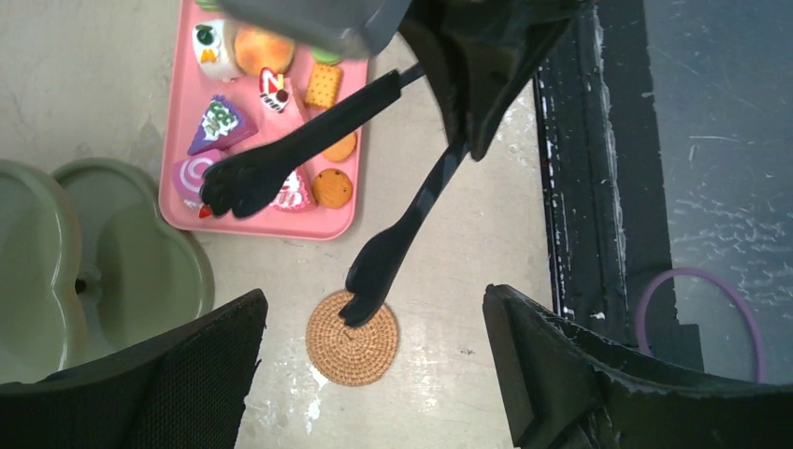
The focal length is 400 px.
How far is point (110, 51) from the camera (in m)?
0.468
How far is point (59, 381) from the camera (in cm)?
7.1
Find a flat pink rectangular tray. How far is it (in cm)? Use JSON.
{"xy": [281, 229], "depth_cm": 43.7}
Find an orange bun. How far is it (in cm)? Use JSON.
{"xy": [262, 51], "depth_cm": 41.2}
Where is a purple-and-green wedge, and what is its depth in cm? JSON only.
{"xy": [219, 122], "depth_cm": 41.2}
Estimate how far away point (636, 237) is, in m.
0.403
